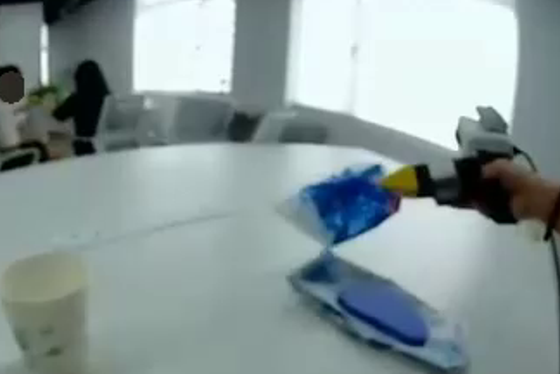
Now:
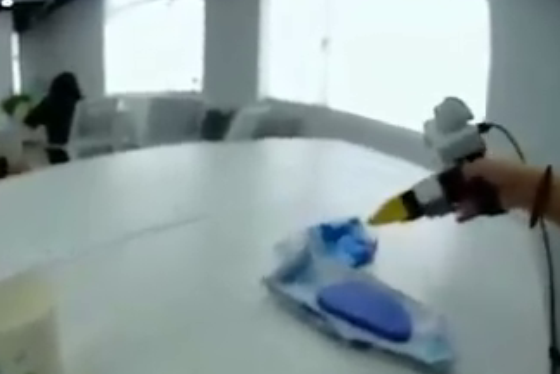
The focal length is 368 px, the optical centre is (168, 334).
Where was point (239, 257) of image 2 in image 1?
[262, 254]
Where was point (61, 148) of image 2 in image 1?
[88, 140]
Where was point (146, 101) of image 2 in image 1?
[173, 100]
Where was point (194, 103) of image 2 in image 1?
[221, 104]
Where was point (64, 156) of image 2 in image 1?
[91, 148]
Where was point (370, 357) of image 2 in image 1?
[387, 358]
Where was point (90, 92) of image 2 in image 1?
[118, 88]
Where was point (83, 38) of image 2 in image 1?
[113, 34]
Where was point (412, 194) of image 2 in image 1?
moved
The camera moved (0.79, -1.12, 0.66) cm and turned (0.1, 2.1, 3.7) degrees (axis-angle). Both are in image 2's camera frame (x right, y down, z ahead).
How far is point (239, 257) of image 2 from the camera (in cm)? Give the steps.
Same point in image 1: (262, 254)
Lens distortion: small
Corrected for the turn = (262, 254) rotated by (-0.1, -2.1, -3.7) degrees = (242, 250)
Disparity in y = 250 - 257 = -7 px, too small to triangulate
Estimated depth: about 45.3 cm
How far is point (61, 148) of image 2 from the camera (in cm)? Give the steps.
Same point in image 1: (88, 140)
Lens distortion: too large to triangulate
Estimated depth: about 238.6 cm
